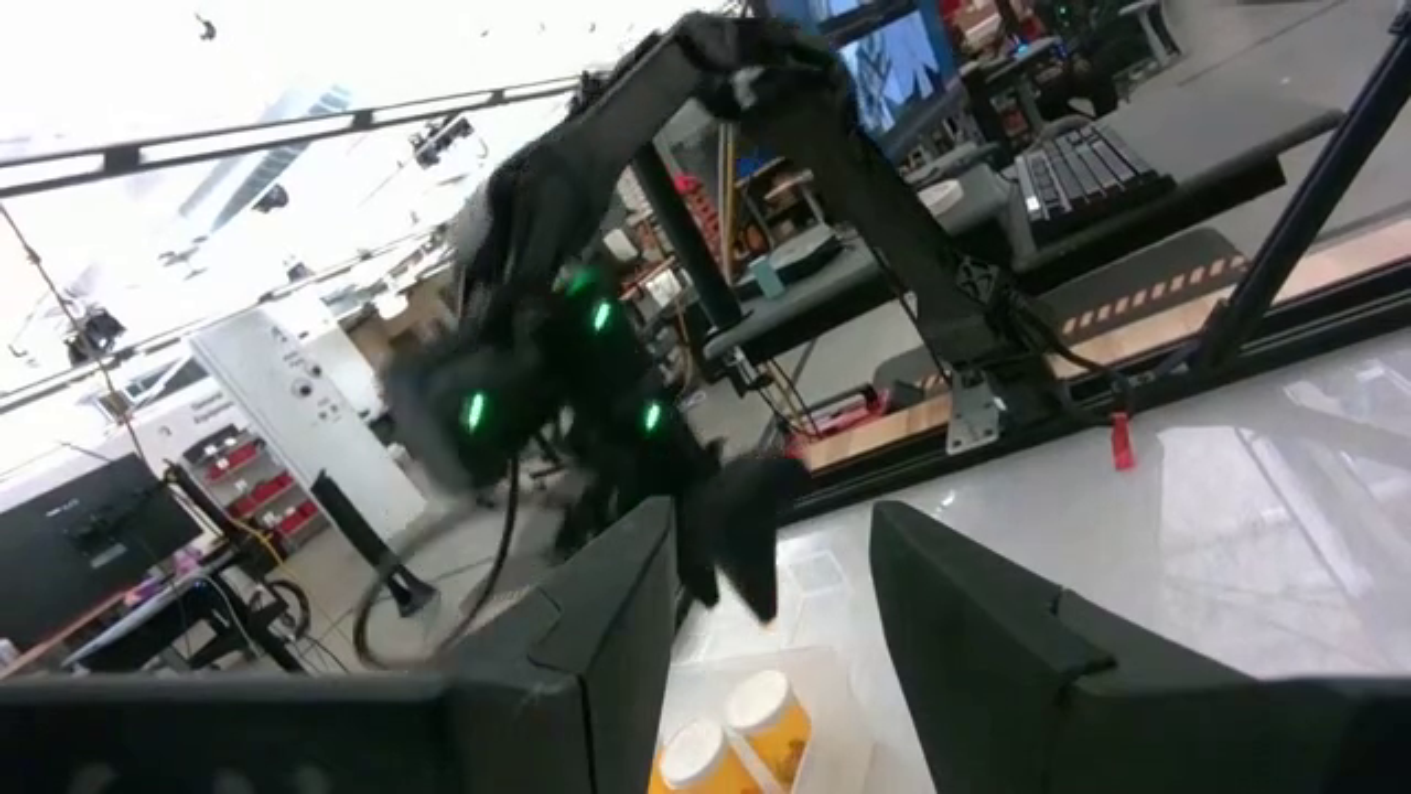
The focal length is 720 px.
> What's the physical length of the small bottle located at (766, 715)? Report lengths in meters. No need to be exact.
0.06 m
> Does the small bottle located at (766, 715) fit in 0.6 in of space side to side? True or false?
false
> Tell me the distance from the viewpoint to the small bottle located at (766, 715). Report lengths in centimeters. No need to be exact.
42 cm
